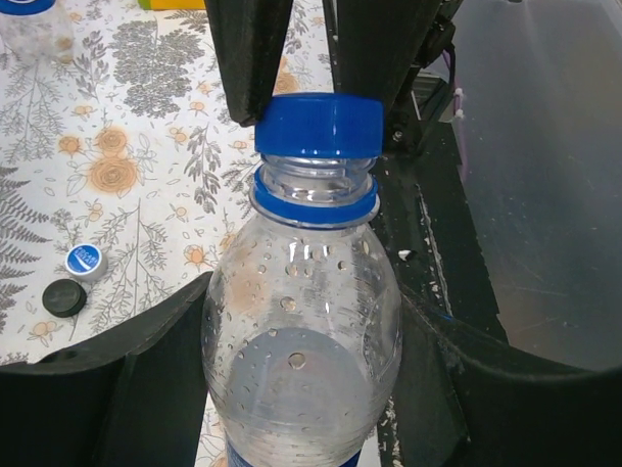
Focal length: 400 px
* **nearer of the point at 133,216 and the point at 595,436:** the point at 595,436
* **the point at 333,431 depth estimate:** 105 mm
* **the point at 480,362 distance from lens:** 73 mm
* **the point at 285,100/the point at 288,447 farther from lens:** the point at 288,447
* **range to the point at 199,251:** 367 mm
* **range the point at 595,436 to the point at 480,362:** 28 mm
